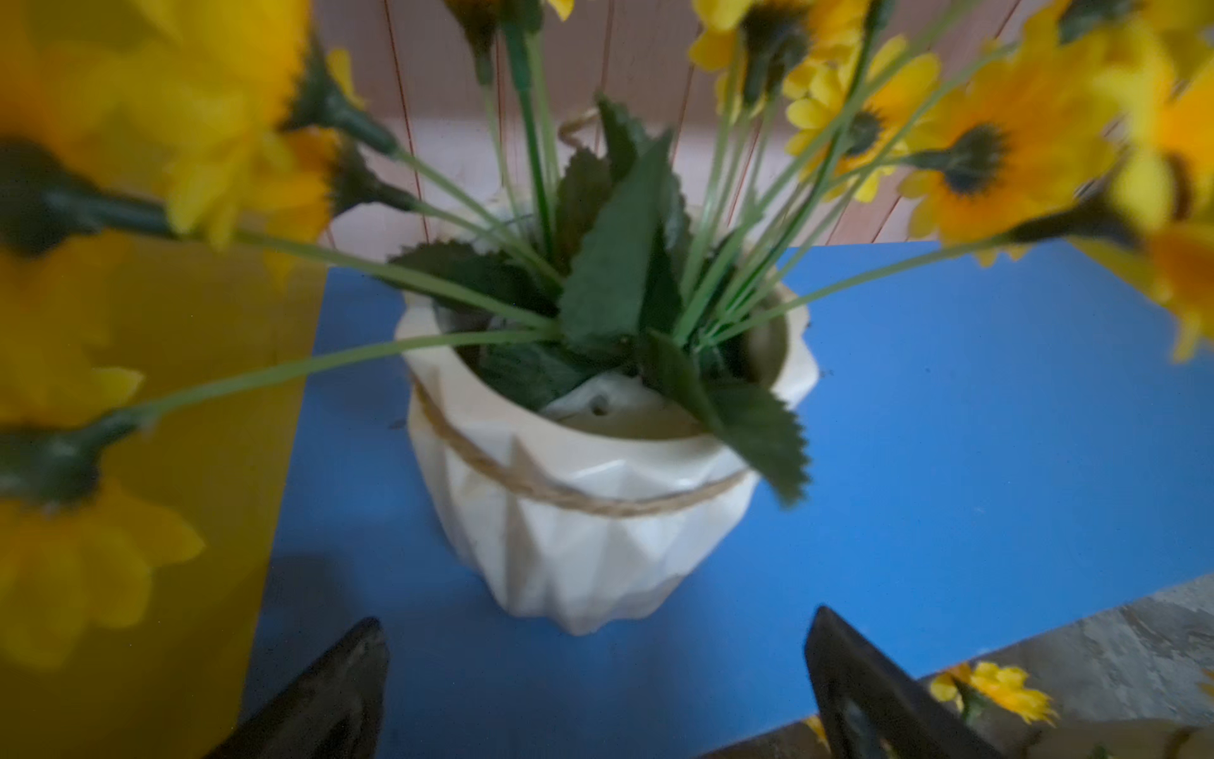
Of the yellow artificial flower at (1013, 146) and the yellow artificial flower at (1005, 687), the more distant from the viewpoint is the yellow artificial flower at (1005, 687).
